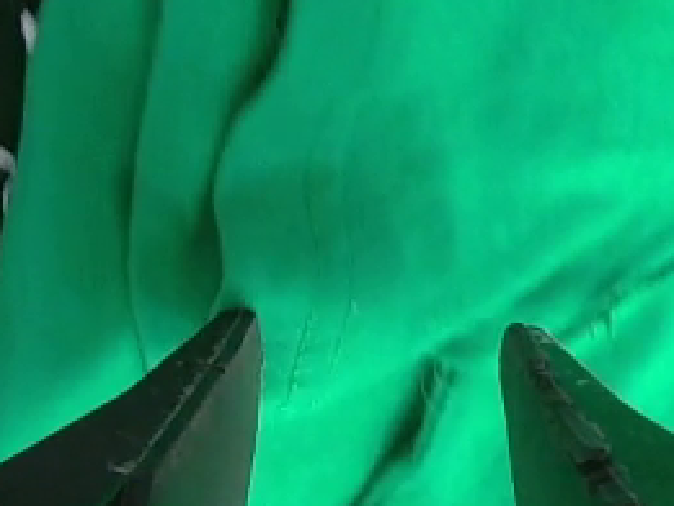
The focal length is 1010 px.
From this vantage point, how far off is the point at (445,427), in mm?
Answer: 198
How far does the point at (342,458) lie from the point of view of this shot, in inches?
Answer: 7.8
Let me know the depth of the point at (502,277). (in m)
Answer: 0.173
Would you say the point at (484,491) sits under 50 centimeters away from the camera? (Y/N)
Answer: Y.
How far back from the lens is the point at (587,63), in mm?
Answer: 153
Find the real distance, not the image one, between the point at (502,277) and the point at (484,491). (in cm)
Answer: 6.6
